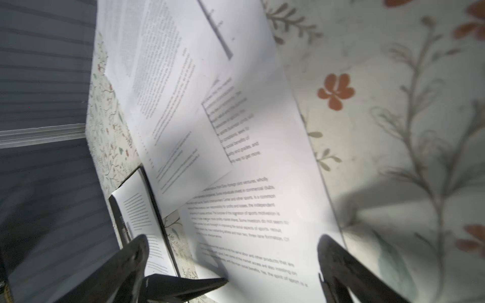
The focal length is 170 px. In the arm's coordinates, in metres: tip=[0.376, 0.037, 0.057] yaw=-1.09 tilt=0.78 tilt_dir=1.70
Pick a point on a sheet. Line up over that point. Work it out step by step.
Sheet: at (256, 221)
Going straight down, the gripper lands at: (275, 207)
Error right in the image ≈ -0.017 m
Error up in the image ≈ -0.020 m
Image right, in the arm's axes = (cos(yaw), sin(yaw)) = (cos(-1.09), sin(-1.09)) = (0.462, -0.887)
Image up, in the arm's axes = (-sin(yaw), cos(yaw)) = (0.887, 0.462)
Move = error right · image right + error up · image up = -0.017 · (0.462, -0.887) + (-0.020) · (0.887, 0.462) = (-0.026, 0.006) m
New position = tip + move = (0.376, 0.037) + (-0.026, 0.006) = (0.350, 0.043) m
Distance to move = √((-0.026)² + 0.006²) = 0.027 m
Lined up already (within 0.02 m)? 0.027 ≥ 0.02, so no
